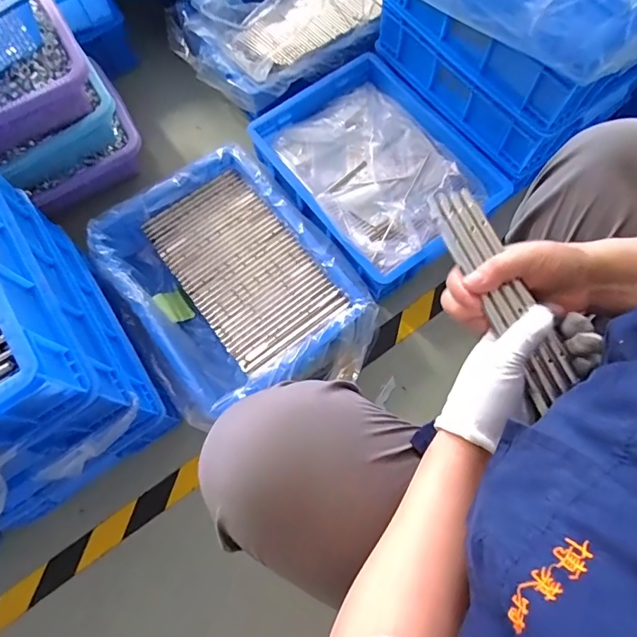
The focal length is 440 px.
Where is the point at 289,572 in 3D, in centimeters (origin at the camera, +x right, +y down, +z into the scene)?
(-2.3, 20.2, 35.2)

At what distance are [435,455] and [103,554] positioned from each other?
0.631 m

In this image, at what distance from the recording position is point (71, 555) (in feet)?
2.307

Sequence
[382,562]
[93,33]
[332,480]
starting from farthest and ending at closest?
[93,33], [332,480], [382,562]

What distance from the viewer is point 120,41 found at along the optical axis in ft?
3.069

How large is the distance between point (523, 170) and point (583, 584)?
0.750m

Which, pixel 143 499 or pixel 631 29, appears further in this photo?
pixel 143 499

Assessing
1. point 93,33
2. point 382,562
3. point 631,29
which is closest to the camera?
point 382,562

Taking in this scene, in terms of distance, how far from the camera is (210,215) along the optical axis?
0.820m

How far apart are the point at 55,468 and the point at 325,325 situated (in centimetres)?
41.6

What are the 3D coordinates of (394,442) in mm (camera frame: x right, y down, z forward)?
(66, 107, 382)

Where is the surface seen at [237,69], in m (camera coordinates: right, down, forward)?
(-0.160, -0.488, 0.867)

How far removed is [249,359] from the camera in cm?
72.5

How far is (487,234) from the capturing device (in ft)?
1.160

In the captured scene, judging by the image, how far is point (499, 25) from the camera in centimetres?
58.9

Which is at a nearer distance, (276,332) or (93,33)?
(276,332)

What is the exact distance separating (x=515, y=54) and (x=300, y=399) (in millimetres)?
571

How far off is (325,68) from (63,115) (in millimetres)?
487

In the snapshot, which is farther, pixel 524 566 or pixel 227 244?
pixel 227 244

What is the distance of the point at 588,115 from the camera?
0.711 meters

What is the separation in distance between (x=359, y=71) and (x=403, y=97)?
0.345 feet

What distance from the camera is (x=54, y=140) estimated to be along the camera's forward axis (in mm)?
755

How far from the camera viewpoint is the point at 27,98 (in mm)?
665
